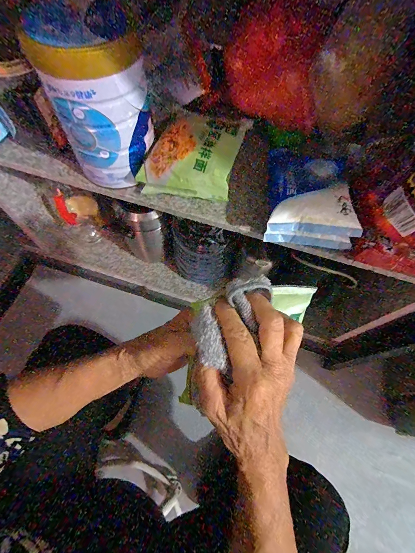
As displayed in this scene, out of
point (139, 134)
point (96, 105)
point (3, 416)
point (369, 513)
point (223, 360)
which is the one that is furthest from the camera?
point (369, 513)

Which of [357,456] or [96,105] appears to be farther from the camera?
[357,456]

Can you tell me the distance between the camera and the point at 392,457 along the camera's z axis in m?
0.631

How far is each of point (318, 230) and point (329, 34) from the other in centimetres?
27.2

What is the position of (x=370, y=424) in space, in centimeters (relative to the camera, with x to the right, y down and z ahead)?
(39.5, 36.0, 65.1)

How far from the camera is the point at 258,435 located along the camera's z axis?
0.677 ft

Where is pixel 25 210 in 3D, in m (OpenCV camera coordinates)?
(-0.426, -0.155, 0.630)

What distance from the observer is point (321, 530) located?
0.985 ft

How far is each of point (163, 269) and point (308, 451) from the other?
23.79 inches

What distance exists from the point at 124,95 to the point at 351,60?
31.0 cm

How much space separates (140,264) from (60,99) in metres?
0.493

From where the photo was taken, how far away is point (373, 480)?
63.6 centimetres

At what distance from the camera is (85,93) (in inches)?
11.81

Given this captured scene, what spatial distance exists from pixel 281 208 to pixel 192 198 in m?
0.140

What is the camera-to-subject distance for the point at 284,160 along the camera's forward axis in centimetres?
43.8

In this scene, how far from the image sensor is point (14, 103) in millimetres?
405

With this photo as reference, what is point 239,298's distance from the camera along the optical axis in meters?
0.228

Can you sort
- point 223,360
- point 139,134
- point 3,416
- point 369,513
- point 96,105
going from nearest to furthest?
point 223,360 → point 3,416 → point 96,105 → point 139,134 → point 369,513

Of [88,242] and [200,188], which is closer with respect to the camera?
[200,188]

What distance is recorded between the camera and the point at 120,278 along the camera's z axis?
763 mm

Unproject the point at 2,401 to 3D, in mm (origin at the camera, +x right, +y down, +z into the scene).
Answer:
(-207, 126, 272)

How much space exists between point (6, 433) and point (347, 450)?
2.387 feet
